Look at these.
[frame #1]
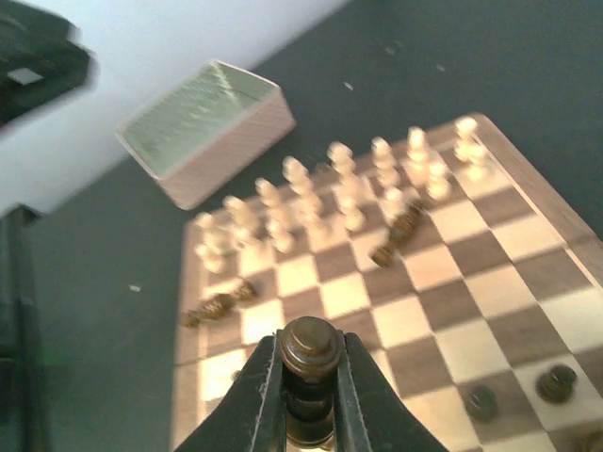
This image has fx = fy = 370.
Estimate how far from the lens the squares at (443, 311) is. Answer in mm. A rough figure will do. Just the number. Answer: 225
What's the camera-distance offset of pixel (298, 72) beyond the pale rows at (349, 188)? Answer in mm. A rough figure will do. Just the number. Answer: 218
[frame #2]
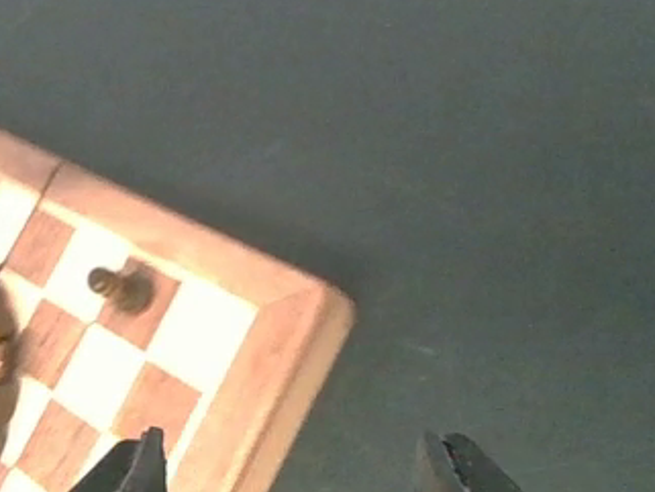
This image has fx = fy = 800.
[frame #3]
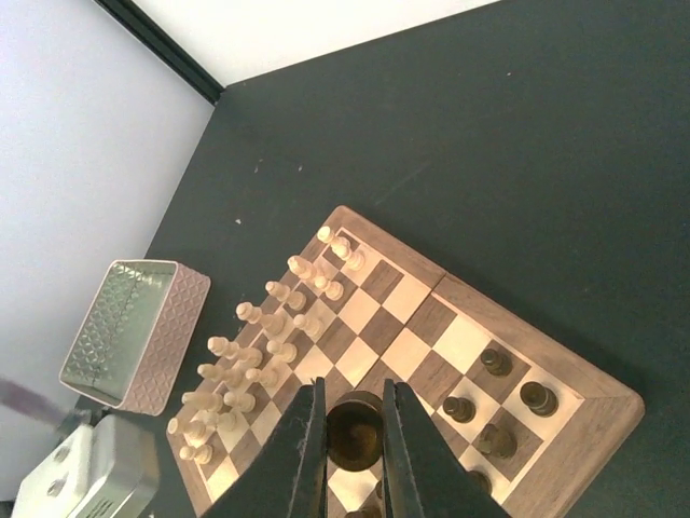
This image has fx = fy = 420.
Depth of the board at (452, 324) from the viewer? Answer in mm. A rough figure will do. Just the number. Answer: 298
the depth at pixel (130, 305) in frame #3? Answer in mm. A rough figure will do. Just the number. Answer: 603
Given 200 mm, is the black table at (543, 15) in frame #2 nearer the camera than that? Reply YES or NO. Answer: NO
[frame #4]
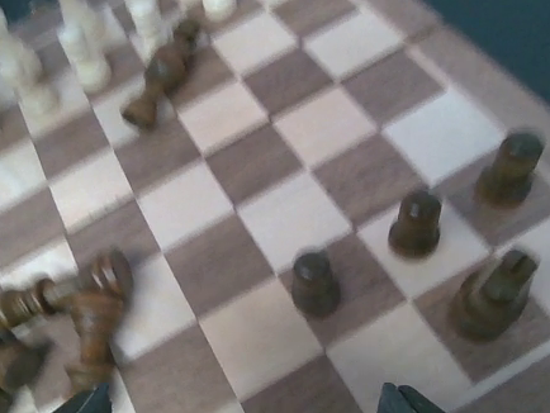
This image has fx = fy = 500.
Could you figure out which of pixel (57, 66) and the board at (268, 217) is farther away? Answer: pixel (57, 66)
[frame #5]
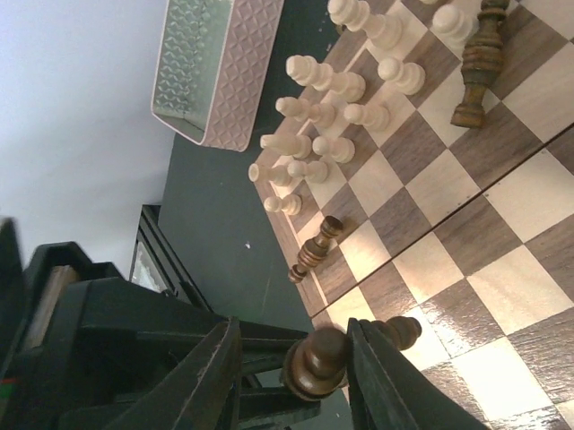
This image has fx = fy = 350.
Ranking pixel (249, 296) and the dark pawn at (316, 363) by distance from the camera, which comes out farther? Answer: pixel (249, 296)
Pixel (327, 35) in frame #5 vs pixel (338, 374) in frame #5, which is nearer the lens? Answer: pixel (338, 374) in frame #5
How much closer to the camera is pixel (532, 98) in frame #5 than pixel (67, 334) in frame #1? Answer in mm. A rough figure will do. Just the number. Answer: 211
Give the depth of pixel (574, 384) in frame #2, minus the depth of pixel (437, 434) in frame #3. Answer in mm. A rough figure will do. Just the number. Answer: 190
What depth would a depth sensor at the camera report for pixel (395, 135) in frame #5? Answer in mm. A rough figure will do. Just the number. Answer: 202
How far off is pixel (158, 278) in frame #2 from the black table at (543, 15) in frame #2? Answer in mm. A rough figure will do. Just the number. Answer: 176
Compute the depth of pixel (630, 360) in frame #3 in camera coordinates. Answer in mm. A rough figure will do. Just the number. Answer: 252
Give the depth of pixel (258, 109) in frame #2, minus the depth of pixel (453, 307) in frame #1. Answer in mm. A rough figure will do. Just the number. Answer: 114
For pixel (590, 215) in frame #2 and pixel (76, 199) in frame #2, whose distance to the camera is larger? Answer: pixel (76, 199) in frame #2
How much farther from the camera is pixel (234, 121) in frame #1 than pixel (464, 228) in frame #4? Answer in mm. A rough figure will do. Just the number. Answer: 343
